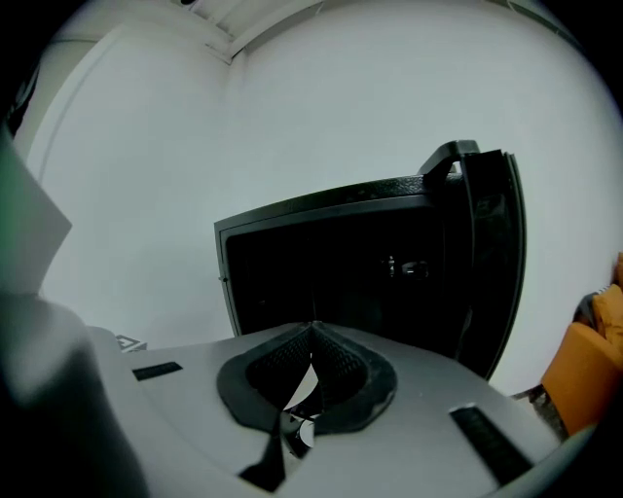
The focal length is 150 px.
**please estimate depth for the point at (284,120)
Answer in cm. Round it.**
About 54 cm

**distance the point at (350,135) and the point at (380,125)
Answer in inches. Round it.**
About 4 in

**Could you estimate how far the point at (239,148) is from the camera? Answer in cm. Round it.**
About 68 cm

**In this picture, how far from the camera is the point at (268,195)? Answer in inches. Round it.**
About 24 in

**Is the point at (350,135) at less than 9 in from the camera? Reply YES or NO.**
NO

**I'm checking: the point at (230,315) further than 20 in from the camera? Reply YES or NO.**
NO

